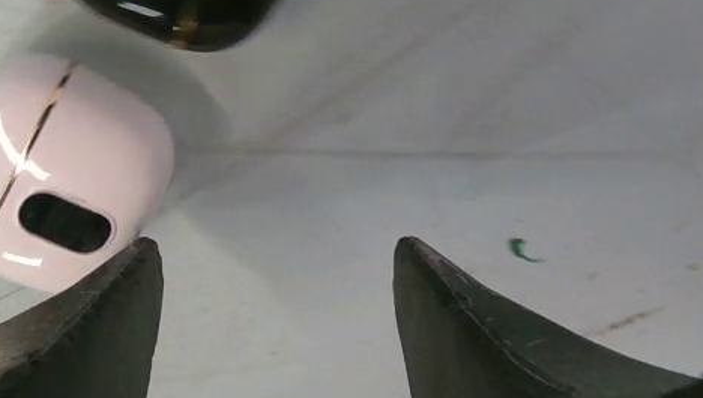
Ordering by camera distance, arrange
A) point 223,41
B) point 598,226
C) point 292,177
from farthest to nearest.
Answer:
point 598,226, point 292,177, point 223,41

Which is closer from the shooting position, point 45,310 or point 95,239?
point 45,310

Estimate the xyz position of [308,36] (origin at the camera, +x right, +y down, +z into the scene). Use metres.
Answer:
(-0.010, -0.035, 0.139)

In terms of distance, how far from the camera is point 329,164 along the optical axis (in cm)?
15.8

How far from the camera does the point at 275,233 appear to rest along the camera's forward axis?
0.17m

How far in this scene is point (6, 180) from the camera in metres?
0.12

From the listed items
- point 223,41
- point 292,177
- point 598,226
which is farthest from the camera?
point 598,226

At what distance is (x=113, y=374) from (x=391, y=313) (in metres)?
0.10

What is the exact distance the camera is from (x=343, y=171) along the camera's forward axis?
0.523ft

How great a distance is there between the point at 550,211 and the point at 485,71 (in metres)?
0.05

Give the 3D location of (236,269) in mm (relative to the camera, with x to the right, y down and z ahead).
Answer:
(-31, 19, 172)

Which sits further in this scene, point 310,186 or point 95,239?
point 310,186

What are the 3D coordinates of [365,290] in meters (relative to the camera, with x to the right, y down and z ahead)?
(0.003, 0.025, 0.183)

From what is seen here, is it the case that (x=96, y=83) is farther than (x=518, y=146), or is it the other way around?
(x=518, y=146)

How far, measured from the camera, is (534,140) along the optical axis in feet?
0.53

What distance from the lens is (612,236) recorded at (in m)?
0.18

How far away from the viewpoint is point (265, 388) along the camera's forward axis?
7.89 inches

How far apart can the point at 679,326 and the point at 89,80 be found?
0.18 metres

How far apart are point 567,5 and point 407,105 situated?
0.04 meters

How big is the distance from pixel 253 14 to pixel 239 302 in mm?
91

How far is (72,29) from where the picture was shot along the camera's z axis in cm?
13.0

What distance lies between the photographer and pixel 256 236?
0.17 m

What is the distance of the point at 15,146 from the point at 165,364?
0.299 feet
